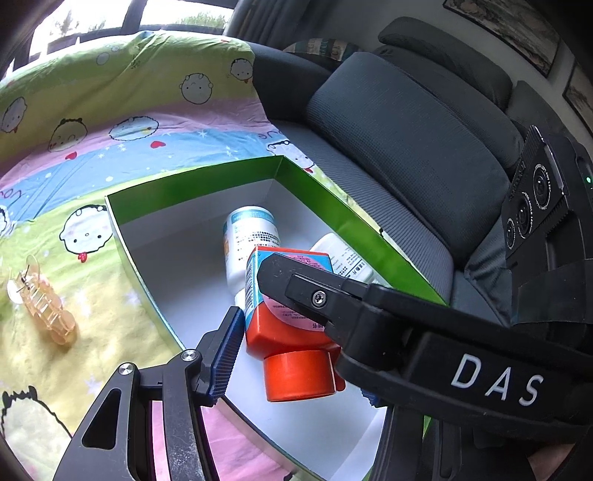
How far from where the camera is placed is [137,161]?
9.98 inches

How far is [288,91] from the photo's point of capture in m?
0.56

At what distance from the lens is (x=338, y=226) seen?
24.7 cm

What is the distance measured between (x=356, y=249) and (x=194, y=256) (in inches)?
6.62

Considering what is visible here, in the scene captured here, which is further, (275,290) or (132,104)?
(132,104)

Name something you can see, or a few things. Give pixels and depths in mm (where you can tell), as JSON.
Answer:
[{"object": "clear hair clip", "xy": [41, 300]}, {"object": "green box", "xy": [200, 183], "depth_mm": 195}, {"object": "orange bottle", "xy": [285, 329], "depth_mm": 96}, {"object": "cartoon sheet", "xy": [111, 111]}]

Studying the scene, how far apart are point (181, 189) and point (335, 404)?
0.23 m

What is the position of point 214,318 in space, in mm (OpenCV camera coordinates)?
(-67, 54, 176)

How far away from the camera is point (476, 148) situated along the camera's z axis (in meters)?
0.46

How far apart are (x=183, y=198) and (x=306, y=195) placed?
13.5cm

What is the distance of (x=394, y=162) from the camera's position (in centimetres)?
53.6

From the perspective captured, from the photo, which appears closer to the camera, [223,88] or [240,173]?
[240,173]

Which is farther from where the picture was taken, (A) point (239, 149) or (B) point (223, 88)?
(B) point (223, 88)

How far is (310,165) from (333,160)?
0.14 meters

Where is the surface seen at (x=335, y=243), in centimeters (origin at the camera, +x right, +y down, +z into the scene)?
(4.1, -1.0, 22.6)

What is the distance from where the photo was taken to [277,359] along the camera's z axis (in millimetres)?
94

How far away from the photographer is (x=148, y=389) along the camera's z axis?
6.1cm

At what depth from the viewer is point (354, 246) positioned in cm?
24.4
